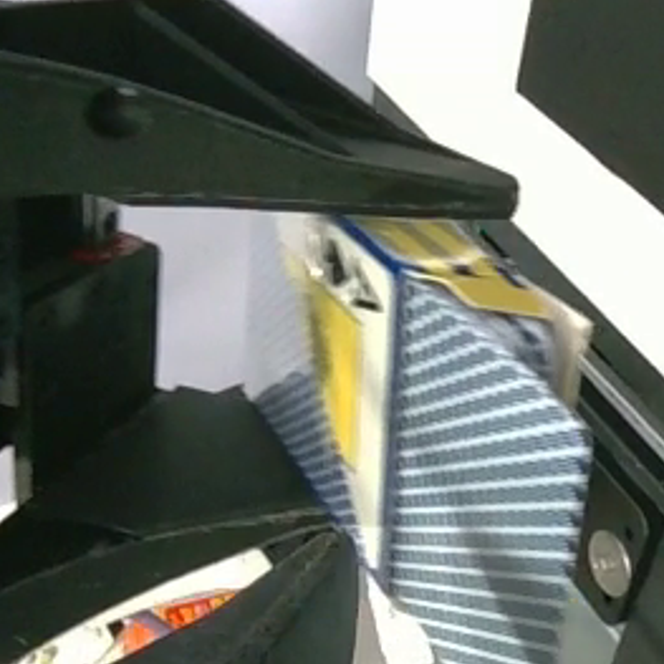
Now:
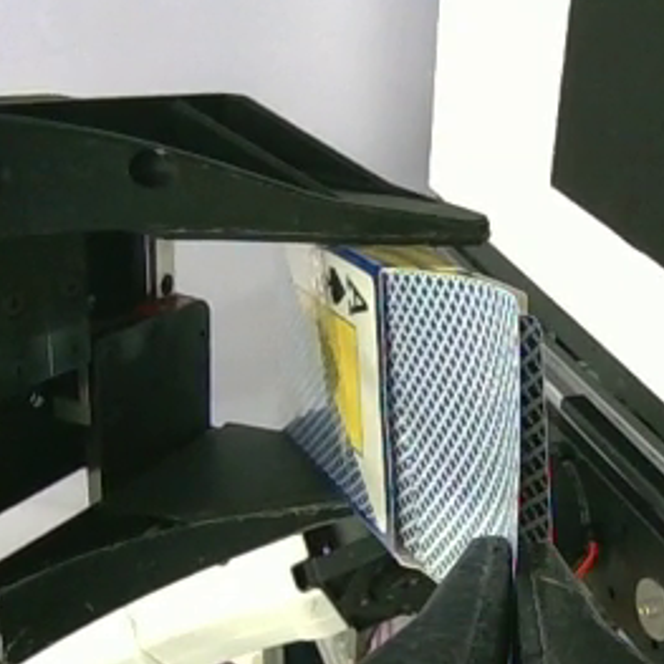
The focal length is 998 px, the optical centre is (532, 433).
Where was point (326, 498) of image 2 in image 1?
[306, 504]
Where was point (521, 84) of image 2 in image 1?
out of view
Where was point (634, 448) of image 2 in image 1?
[596, 388]
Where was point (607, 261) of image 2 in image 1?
[578, 182]
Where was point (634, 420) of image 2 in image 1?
[598, 359]
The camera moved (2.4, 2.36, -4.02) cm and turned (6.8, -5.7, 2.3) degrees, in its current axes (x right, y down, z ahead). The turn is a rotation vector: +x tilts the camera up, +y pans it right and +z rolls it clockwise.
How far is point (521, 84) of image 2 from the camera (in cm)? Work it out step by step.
Same point in image 1: out of view, so can't triangulate
Depth ≈ 52.6 cm
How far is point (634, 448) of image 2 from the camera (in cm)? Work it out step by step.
Same point in image 1: (596, 388)
Lens distortion: small
Corrected for the turn = (596, 388) rotated by (-6.8, 5.7, -2.3) degrees = (697, 502)
Parallax in x = 697 - 634 = 63 px
Pixels from centre = 697 - 532 = 165 px
Depth = (focal length · move right - pixels from centre · move ahead) / parallax = (998 · 2.4 - 165 · (-4.02)) / 63 = (2395.2 - (-663.3)) / 63 = 3058.5 / 63 = 48.5 cm
